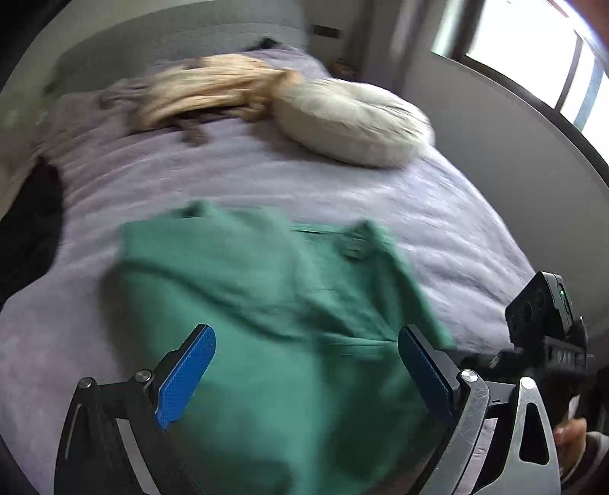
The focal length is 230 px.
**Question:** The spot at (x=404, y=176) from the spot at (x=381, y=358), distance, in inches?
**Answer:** 14.4

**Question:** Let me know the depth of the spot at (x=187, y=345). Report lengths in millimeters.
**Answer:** 88

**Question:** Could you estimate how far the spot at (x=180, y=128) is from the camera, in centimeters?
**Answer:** 42.5

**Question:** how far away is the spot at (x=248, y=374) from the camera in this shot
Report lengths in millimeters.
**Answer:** 171

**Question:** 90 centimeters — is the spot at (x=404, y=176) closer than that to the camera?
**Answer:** yes

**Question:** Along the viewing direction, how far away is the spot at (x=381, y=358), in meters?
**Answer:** 0.200

